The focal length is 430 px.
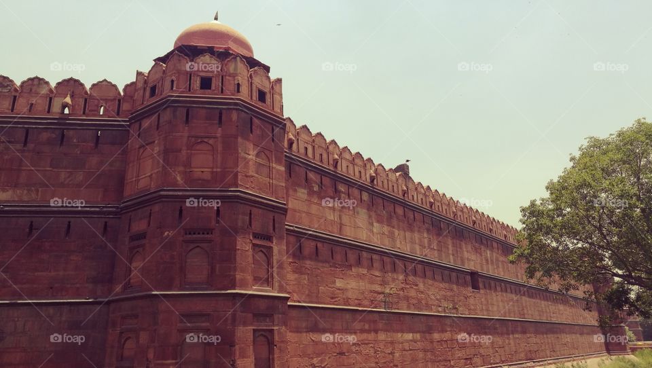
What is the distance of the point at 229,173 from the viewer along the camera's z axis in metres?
13.2

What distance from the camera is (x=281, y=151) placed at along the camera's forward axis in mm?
15344

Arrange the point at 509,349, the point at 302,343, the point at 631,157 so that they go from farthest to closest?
the point at 509,349 > the point at 631,157 > the point at 302,343

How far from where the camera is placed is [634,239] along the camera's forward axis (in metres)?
17.4

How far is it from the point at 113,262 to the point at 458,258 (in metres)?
20.5

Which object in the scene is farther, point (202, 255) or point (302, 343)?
point (302, 343)

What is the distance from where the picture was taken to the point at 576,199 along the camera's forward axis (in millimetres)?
18688

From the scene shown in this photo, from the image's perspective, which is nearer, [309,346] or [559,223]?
[309,346]

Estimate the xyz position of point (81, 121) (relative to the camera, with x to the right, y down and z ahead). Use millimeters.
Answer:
(-8334, -2144, 14617)

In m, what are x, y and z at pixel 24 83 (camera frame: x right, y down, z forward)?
(-10.33, -3.45, 14.65)

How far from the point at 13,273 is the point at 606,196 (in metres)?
21.8

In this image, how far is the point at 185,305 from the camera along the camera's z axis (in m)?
11.7

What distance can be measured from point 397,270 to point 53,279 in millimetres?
14574

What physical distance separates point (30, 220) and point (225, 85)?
7436 mm

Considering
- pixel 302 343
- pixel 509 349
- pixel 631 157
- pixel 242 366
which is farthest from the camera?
pixel 509 349

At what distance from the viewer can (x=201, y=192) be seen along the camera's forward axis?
12.7m

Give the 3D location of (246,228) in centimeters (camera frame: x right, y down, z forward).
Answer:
(-241, 135, 1302)

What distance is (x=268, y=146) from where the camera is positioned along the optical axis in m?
14.7

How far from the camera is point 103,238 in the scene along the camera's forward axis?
44.8ft

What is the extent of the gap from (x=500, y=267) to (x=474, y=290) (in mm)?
5736

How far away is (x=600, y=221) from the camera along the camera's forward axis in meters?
18.3

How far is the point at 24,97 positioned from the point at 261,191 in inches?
344

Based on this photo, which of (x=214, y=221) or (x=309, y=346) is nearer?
(x=214, y=221)
